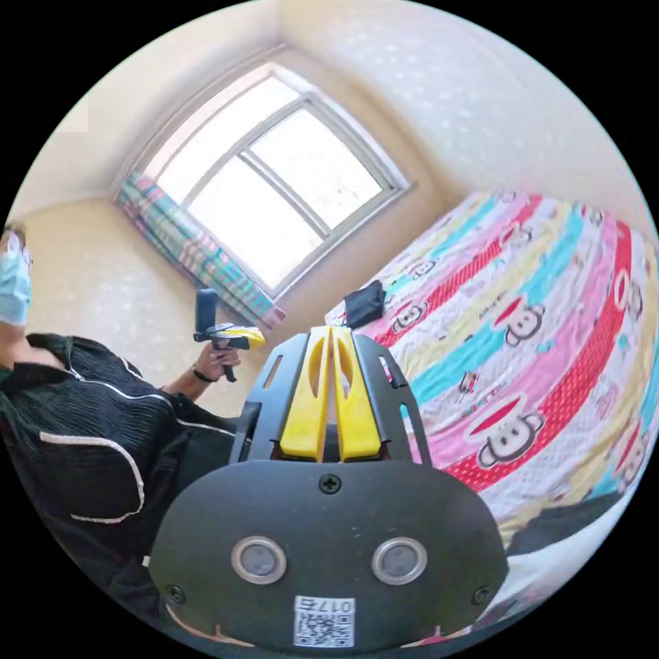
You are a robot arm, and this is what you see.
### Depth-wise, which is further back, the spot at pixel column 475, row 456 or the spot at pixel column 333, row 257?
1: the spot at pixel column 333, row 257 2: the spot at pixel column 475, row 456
1

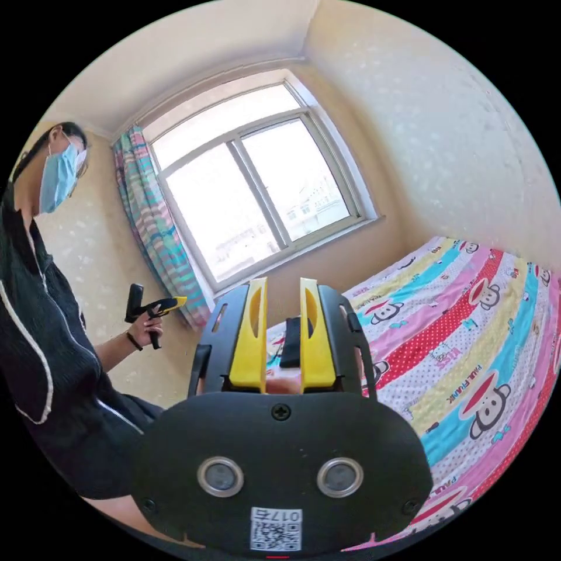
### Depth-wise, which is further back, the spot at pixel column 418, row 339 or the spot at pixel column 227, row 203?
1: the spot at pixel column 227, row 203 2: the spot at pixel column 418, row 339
1

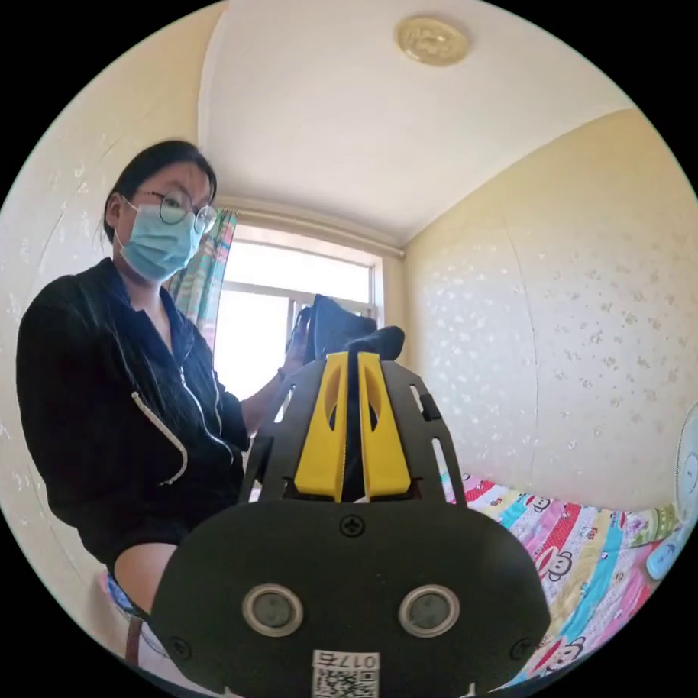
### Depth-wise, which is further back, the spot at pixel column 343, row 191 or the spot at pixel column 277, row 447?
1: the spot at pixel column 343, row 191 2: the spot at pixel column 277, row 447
1

